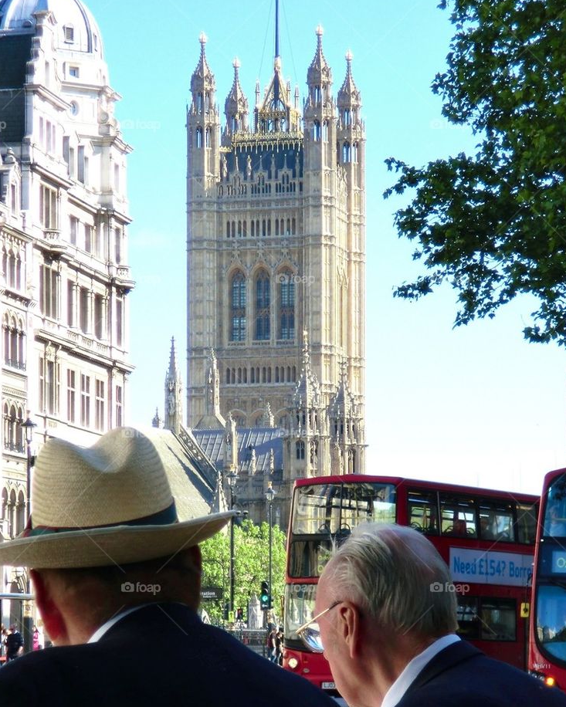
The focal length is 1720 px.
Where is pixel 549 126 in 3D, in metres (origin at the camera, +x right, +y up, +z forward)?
(3.44, 2.94, 22.20)

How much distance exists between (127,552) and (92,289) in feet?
214

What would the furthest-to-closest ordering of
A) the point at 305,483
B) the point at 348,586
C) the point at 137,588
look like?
the point at 305,483
the point at 348,586
the point at 137,588

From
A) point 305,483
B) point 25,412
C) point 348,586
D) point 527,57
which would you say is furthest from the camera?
point 25,412

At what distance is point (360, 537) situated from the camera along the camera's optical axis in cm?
430

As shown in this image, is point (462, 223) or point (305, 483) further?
point (305, 483)

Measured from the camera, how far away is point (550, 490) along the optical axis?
24940 mm

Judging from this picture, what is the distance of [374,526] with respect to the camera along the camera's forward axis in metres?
4.34

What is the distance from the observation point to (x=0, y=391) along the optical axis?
5876 centimetres

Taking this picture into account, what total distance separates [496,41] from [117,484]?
71.7 feet

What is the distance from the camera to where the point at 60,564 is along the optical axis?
129 inches

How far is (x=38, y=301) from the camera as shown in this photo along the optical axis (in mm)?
62021

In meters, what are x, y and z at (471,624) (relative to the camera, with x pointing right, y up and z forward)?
(3.36, -4.82, 30.59)

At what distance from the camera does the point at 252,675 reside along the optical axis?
310 centimetres

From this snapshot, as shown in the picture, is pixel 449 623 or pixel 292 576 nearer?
pixel 449 623

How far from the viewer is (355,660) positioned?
14.3 ft

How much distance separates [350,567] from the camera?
429cm

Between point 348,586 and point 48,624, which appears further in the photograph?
point 348,586

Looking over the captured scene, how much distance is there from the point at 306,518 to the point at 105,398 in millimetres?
38666

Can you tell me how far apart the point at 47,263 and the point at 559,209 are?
138ft

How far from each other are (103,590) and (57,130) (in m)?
62.2

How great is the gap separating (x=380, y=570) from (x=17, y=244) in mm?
56716

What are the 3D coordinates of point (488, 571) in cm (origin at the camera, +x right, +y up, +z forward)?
(383, -407, 3203)
